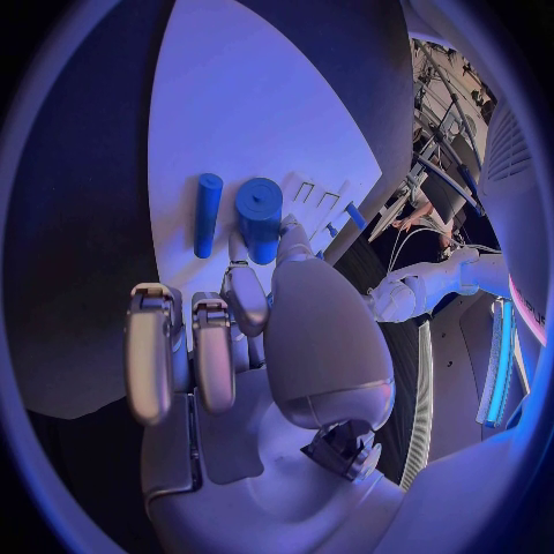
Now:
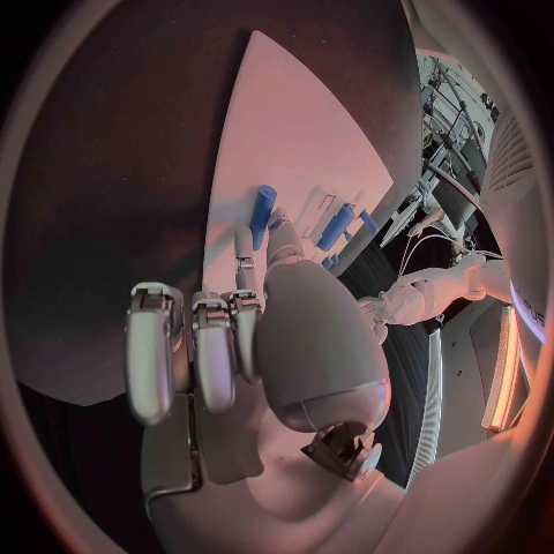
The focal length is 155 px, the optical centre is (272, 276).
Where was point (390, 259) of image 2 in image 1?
[379, 254]
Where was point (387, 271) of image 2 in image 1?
[376, 267]
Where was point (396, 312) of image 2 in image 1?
[385, 309]
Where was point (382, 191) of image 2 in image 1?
[370, 182]
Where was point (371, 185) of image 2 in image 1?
[357, 175]
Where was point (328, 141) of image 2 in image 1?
[302, 116]
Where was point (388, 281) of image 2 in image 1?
[377, 276]
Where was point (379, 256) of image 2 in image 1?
[367, 252]
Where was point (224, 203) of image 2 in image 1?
[168, 198]
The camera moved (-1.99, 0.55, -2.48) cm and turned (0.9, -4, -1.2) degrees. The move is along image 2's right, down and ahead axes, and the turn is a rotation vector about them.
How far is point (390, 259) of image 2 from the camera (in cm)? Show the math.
Match in image 1: (379, 254)
Lens distortion: too large to triangulate
Estimated depth ≈ 196.3 cm
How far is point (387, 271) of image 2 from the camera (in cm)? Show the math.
Match in image 1: (376, 267)
Lens distortion: too large to triangulate
Estimated depth ≈ 189.1 cm
